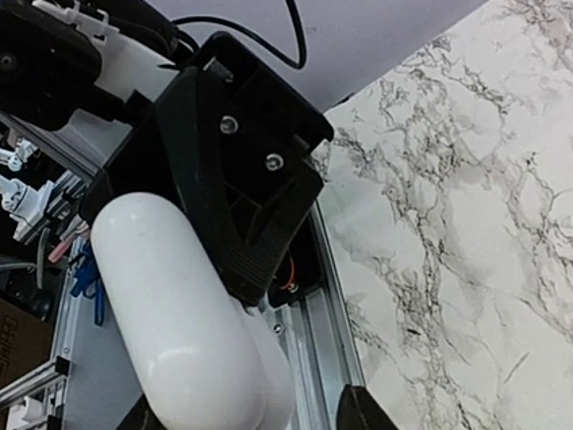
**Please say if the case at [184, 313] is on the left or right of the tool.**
I'd say left.

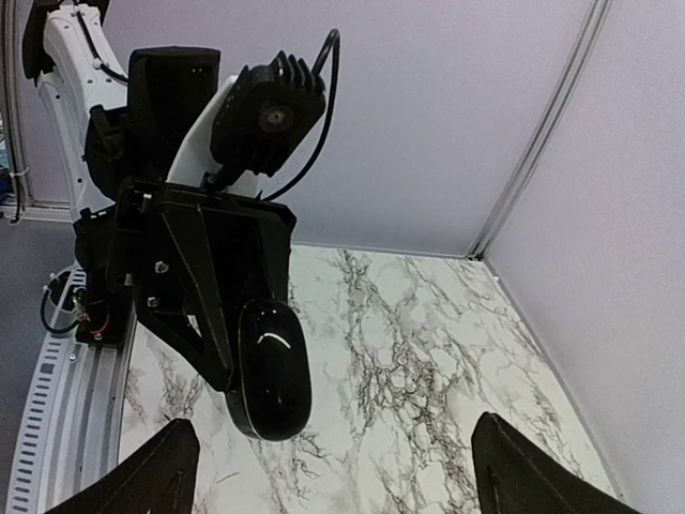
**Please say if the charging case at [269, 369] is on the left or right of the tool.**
I'd say left.

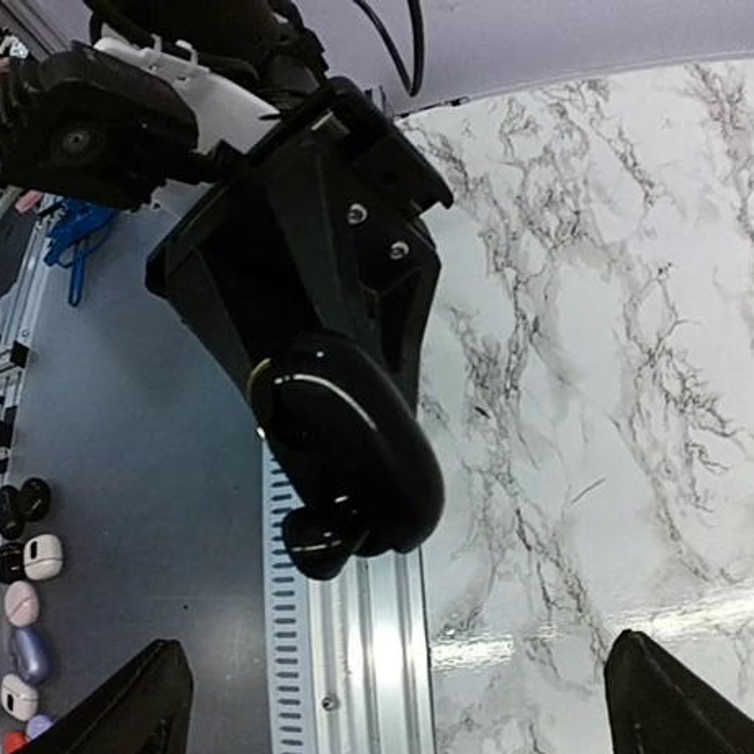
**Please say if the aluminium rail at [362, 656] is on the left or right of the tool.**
I'd say left.

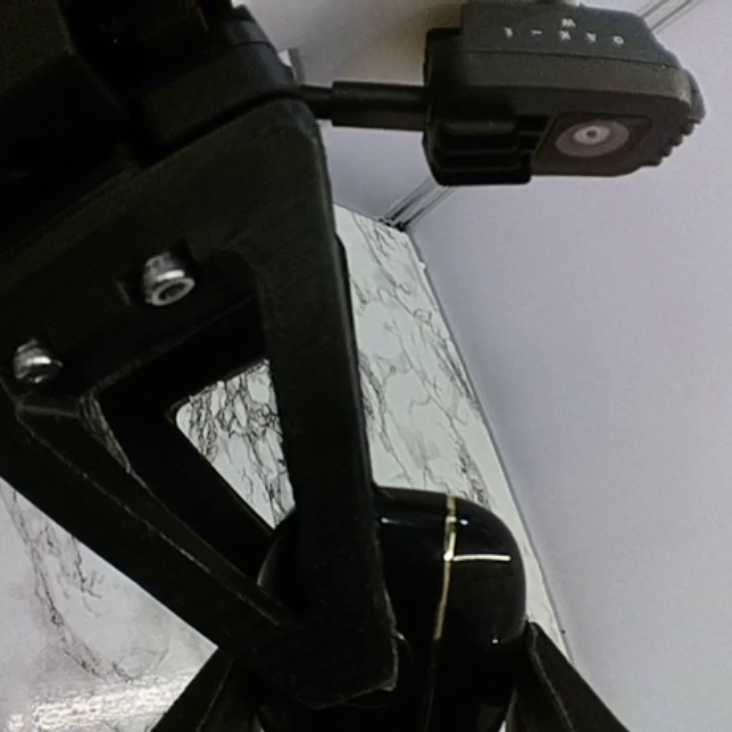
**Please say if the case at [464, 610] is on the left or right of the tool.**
I'd say right.

